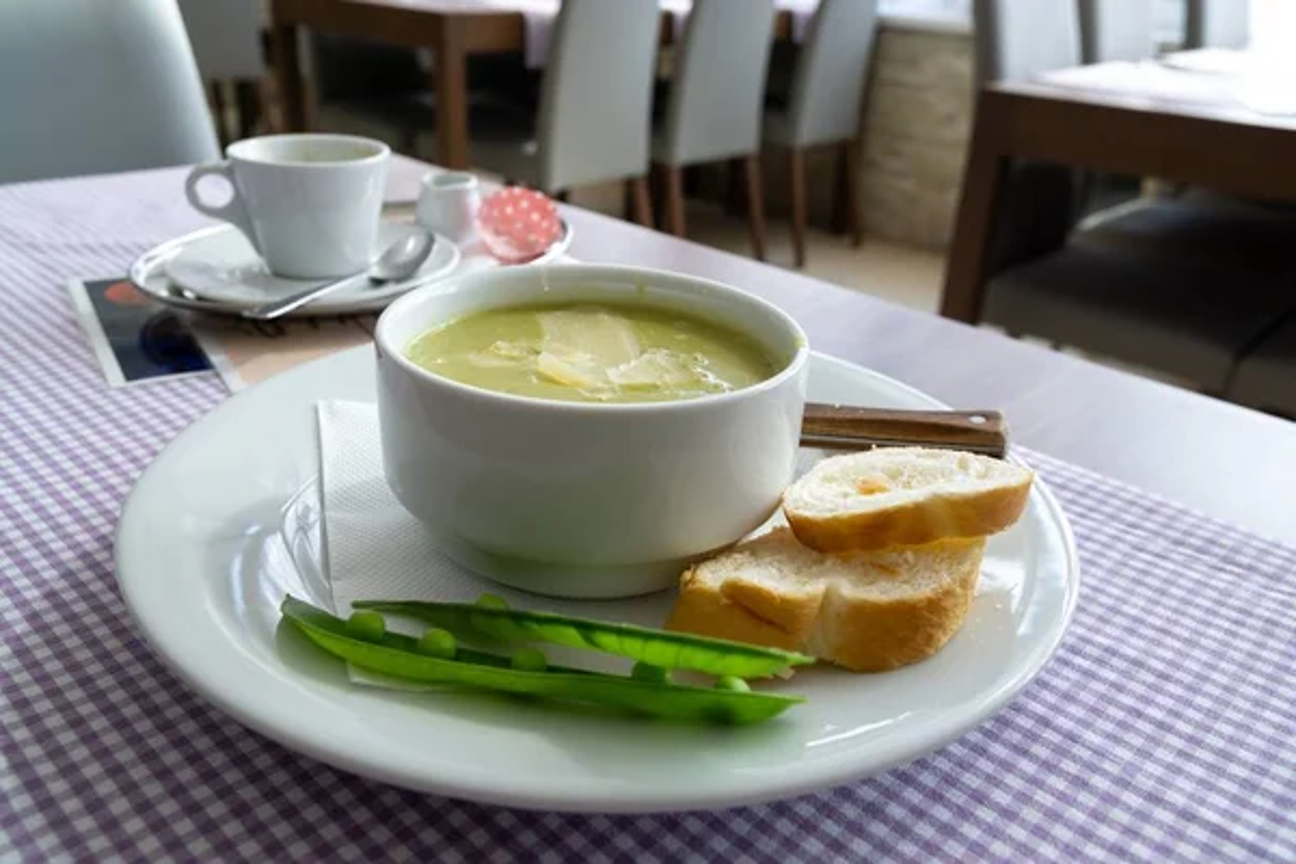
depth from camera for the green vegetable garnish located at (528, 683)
roughly 463 mm
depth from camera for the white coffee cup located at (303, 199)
roughly 773 mm
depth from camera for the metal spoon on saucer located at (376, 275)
roughly 798 mm
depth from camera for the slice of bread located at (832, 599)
roughly 493 mm
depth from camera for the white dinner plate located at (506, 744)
roughly 446 mm
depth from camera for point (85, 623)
roughly 535 mm
